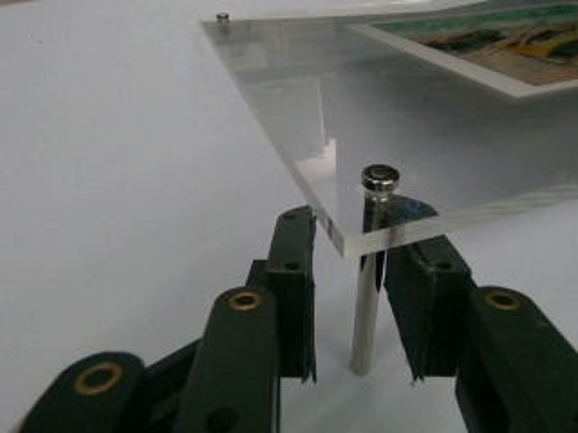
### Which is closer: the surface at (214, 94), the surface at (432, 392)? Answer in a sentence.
In this photo, of the surface at (214, 94) and the surface at (432, 392), the one closer to the camera is the surface at (432, 392).

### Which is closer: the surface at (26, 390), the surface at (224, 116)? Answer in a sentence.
In this photo, of the surface at (26, 390) and the surface at (224, 116), the one closer to the camera is the surface at (26, 390).

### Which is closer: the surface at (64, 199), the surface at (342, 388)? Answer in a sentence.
In this photo, of the surface at (64, 199) and the surface at (342, 388), the one closer to the camera is the surface at (342, 388).

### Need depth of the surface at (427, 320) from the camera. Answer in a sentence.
The surface at (427, 320) appears at a camera distance of 0.072 m.

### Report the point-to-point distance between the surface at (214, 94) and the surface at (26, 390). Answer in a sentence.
The distance separating the surface at (214, 94) and the surface at (26, 390) is roughly 0.156 m.

